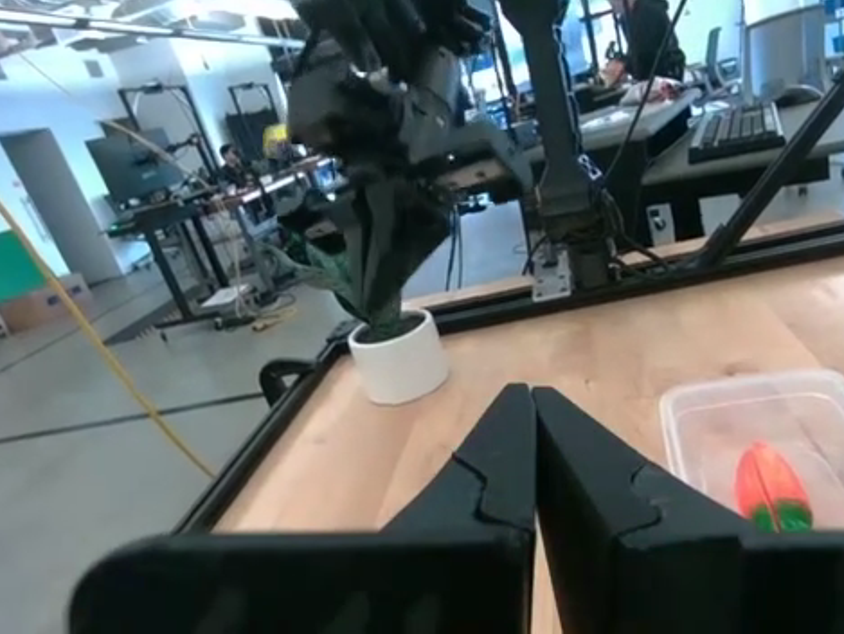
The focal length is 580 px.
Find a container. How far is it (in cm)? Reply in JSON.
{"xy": [799, 411], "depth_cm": 40.0}
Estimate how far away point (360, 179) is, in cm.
36.8
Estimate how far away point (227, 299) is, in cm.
465.0
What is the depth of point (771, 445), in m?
0.409
